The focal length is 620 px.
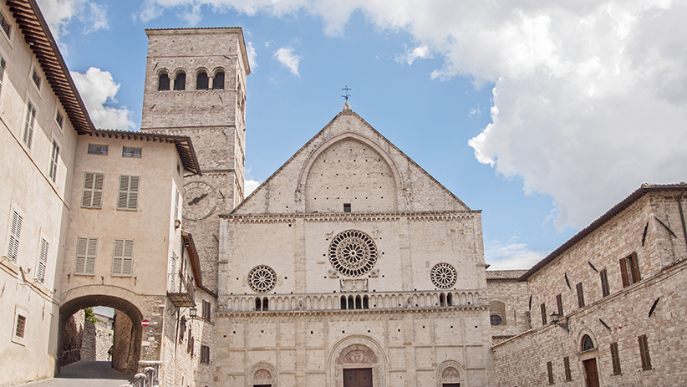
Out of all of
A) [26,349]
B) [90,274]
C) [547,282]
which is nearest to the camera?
[26,349]

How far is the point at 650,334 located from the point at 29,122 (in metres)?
18.1

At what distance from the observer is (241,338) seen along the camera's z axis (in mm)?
30531

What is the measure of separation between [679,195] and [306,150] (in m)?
20.4

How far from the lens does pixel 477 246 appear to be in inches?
1291

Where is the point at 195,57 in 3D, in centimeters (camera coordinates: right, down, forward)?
(-935, -859, 3934)

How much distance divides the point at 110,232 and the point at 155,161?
2839 millimetres

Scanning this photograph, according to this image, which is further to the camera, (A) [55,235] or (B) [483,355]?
(B) [483,355]

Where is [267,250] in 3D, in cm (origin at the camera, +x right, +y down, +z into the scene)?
(-396, 294, 3228)

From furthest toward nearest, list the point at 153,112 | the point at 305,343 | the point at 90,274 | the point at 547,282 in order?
the point at 153,112
the point at 305,343
the point at 547,282
the point at 90,274

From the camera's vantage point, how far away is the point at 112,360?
78.9 feet

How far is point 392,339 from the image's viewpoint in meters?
30.9

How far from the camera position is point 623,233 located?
19922 millimetres

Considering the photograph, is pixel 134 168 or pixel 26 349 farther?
pixel 134 168

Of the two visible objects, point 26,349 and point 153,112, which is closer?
point 26,349

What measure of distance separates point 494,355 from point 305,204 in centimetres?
1238

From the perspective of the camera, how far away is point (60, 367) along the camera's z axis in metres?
19.8

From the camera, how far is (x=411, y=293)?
31.7 meters

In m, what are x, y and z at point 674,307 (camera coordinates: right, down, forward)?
(8.88, 3.05, 16.77)

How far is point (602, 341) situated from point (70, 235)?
57.5ft

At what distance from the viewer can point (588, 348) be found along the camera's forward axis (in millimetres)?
21734

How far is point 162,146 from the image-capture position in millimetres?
21391

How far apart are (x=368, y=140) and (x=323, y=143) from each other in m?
2.54
